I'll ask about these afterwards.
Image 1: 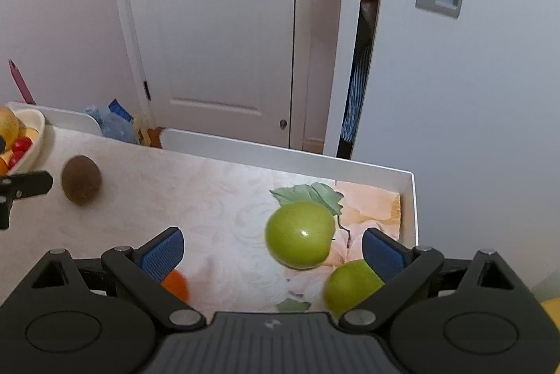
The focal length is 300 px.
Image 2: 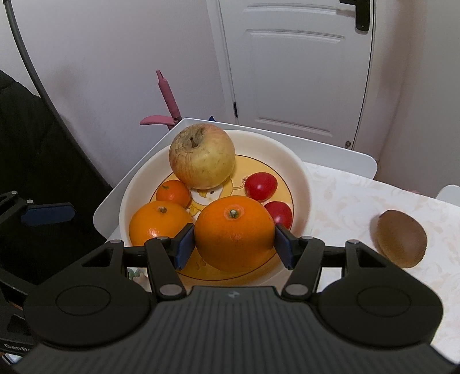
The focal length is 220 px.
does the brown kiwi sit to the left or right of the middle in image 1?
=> Left.
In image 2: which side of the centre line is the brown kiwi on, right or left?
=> Right.
